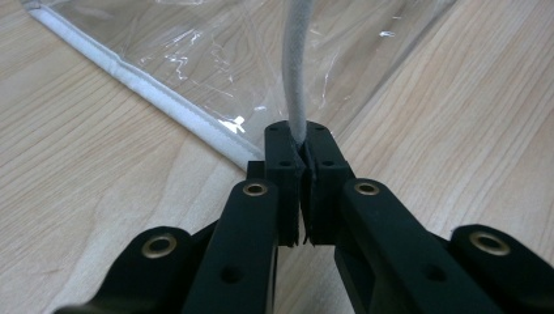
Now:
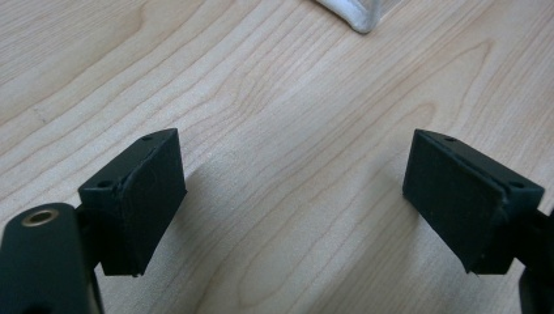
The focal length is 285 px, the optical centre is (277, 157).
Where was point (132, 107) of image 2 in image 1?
out of view
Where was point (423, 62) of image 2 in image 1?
out of view
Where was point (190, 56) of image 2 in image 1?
out of view
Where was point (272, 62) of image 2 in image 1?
out of view
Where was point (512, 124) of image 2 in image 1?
out of view
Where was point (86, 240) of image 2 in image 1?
on the gripper
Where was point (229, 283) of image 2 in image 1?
out of view
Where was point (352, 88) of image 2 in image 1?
out of view
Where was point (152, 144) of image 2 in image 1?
on the gripper
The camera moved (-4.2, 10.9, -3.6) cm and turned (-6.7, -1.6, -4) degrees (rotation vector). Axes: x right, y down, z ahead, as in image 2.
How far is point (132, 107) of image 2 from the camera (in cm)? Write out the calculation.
Same point in image 1: out of view, so can't triangulate
Depth ≈ 11.6 cm
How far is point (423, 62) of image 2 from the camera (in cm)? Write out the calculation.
Same point in image 1: out of view, so can't triangulate
Depth ≈ 12.8 cm
